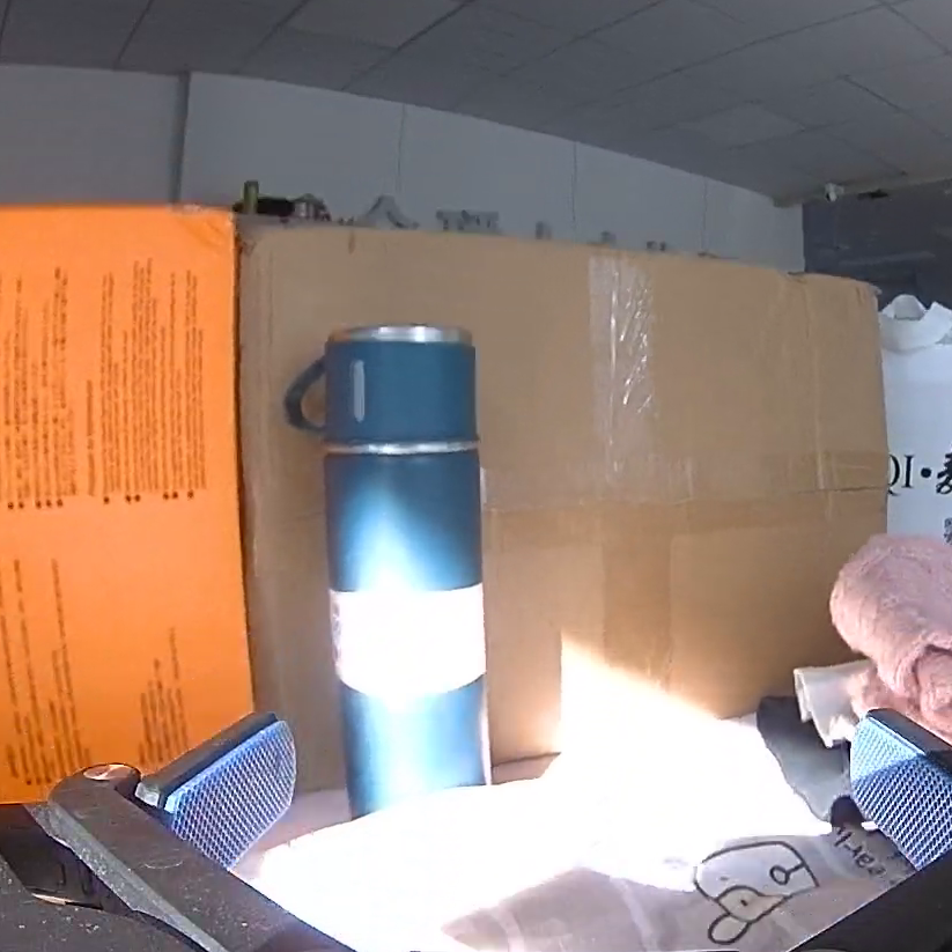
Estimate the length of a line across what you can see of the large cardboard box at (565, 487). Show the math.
Real size ≈ 26.4 cm
Edge pixels: (561, 245), (570, 726)
Size in pixels = sqrt((570 - 561)^2 + (726 - 245)^2) = 481 px
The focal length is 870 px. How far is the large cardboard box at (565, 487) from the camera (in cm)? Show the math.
Distance = focal length * real size / size in pixels = 870 * 26.4 / 481 = 47.8 cm
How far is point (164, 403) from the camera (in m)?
0.35
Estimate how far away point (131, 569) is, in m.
0.34
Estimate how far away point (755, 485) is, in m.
0.51
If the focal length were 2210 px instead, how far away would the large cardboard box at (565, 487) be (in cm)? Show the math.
Distance = focal length * real size / size in pixels = 2210 * 26.4 / 481 = 121.3 cm
